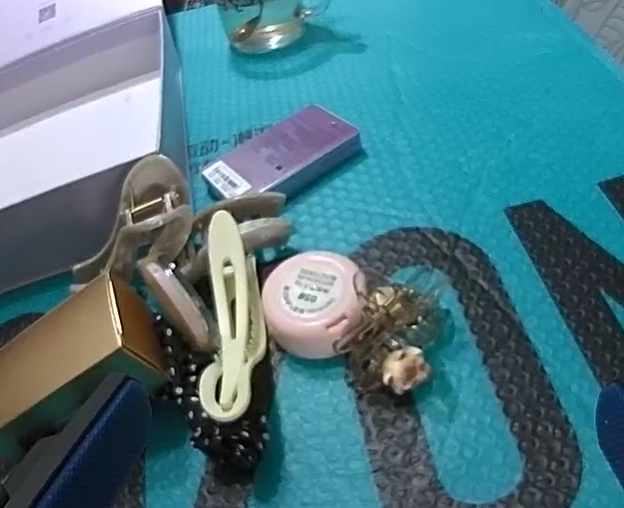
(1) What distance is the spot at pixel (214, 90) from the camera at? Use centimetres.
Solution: 42
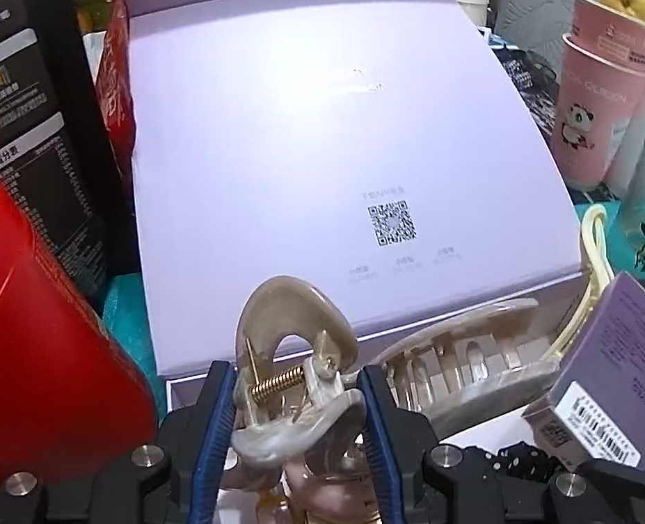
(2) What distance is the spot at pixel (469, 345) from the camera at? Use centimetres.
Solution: 12
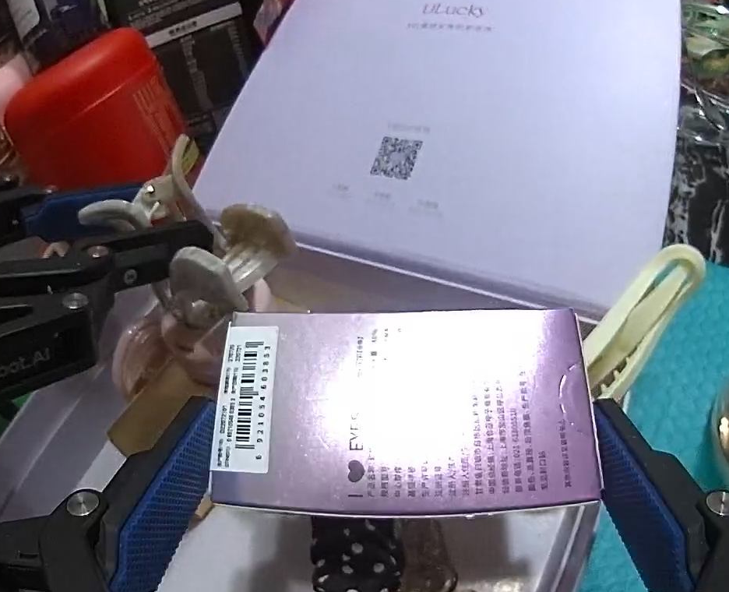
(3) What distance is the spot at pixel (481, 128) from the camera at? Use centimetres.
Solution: 18
